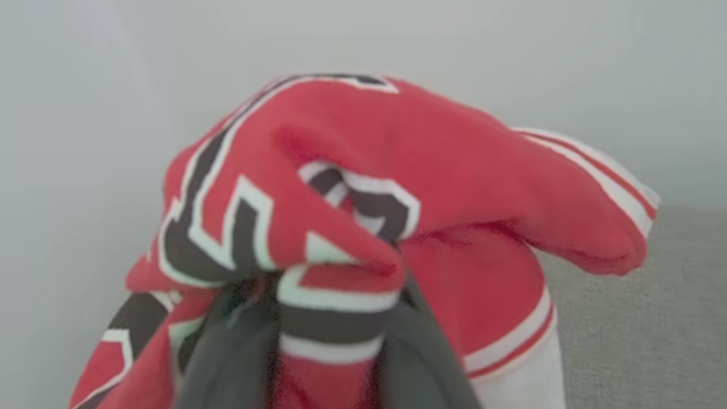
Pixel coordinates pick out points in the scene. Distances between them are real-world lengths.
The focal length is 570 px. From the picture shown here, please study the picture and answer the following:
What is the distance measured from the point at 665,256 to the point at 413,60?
28.3 centimetres

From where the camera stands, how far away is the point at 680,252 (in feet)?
1.430

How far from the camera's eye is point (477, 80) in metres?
0.564

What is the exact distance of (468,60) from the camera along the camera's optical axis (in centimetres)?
55.0

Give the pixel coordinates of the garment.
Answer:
(395,167)

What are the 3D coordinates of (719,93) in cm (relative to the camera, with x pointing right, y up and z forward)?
(30.2, 9.4, 49.5)

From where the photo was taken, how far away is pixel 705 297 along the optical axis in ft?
1.340

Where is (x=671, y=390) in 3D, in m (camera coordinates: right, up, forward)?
(0.185, -0.112, 0.369)

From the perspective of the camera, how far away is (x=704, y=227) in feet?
1.469

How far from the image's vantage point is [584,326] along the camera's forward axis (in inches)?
15.92

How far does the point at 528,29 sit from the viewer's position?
0.507 meters

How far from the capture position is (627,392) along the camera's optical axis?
14.63 inches
